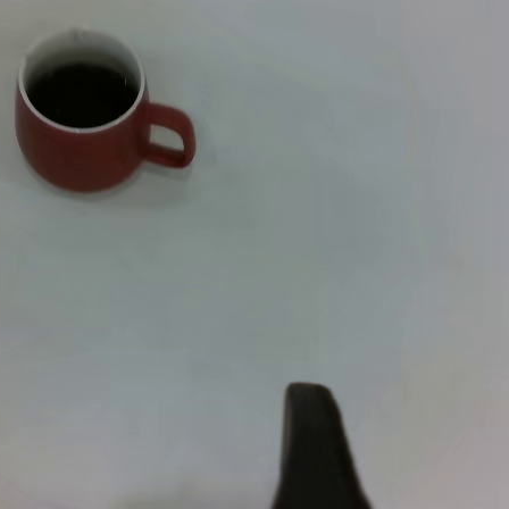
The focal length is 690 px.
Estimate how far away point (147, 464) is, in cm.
43.4
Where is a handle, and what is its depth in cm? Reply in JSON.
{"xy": [164, 116], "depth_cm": 47.4}
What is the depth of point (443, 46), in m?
0.60
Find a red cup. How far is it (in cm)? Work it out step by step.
Location: (77, 159)
Endpoints: (76, 30), (119, 182)
Size in pixels = sqrt((119 - 76)^2 + (182 - 30)^2) = 158 px
True size ≈ 10.7 cm
Distance from the camera = focal length * true size / size in pixels = 690 * 10.7 / 158 = 46.7 cm
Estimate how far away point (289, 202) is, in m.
0.52
